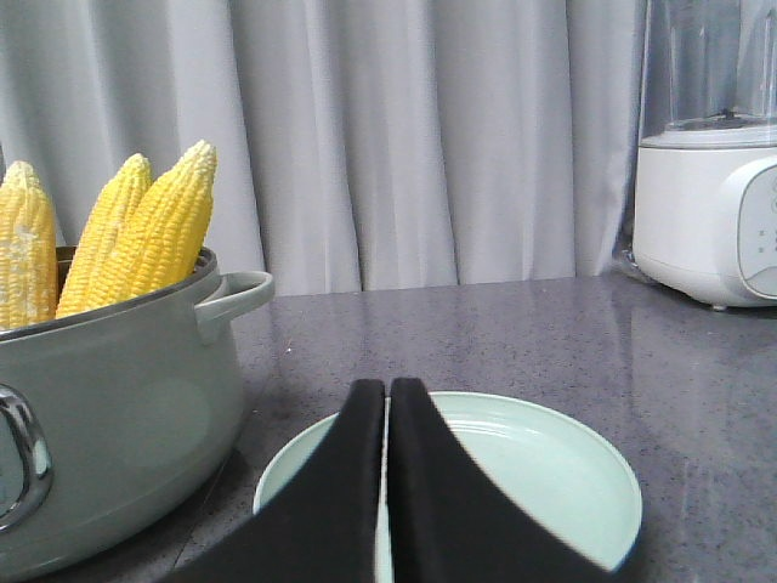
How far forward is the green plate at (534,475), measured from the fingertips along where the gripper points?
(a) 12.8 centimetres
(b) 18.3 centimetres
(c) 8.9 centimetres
(b)
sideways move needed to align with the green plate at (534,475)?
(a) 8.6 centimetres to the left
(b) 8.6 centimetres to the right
(b)
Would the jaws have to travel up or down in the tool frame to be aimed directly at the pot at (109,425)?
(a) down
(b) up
(a)
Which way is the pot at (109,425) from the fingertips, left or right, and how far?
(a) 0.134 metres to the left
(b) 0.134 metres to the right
(a)
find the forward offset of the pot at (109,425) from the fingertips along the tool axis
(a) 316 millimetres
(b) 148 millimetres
(b)
